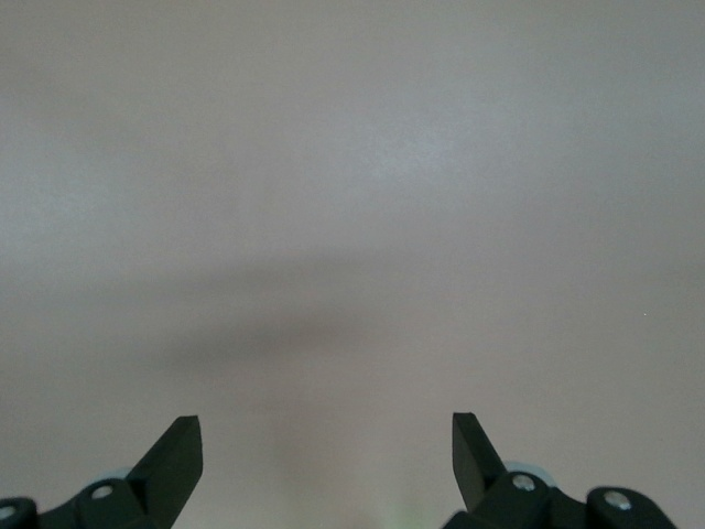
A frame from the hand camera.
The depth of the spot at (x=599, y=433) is 64.3 cm.
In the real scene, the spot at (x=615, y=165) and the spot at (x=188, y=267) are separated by 61.1 cm, point to point.
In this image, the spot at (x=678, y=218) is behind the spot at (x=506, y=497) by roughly 48.7 cm.
